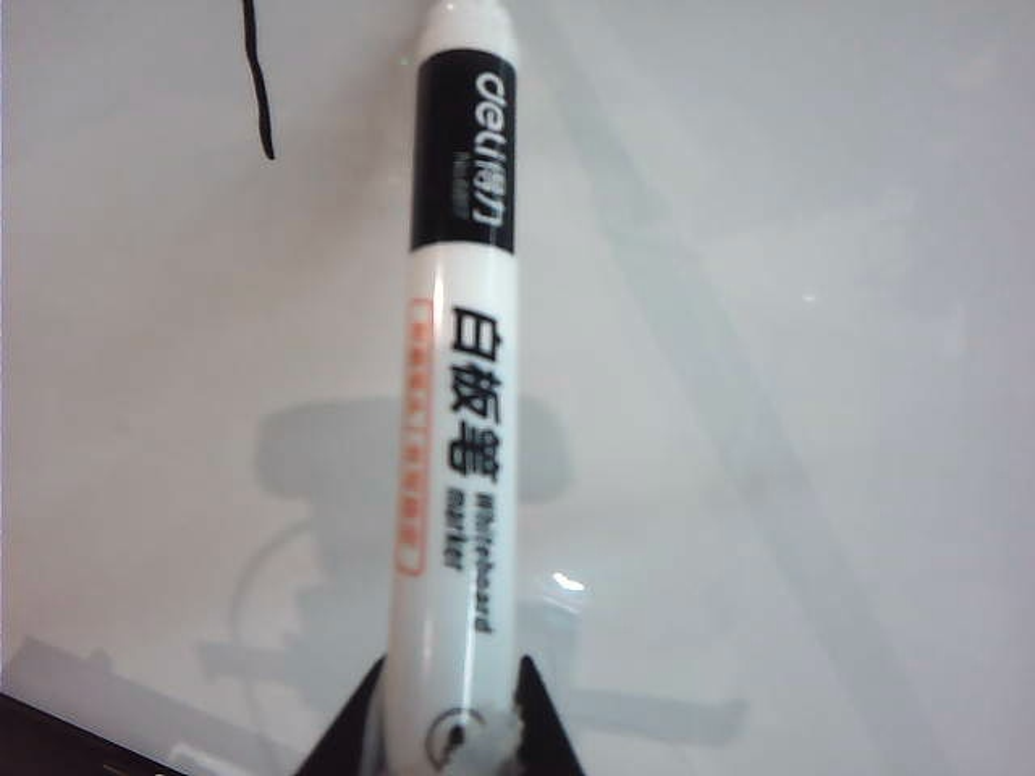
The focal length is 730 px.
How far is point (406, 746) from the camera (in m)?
0.080
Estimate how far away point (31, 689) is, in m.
0.411
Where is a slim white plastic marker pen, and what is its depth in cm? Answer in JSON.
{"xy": [450, 666], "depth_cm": 8.5}
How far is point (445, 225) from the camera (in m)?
0.101
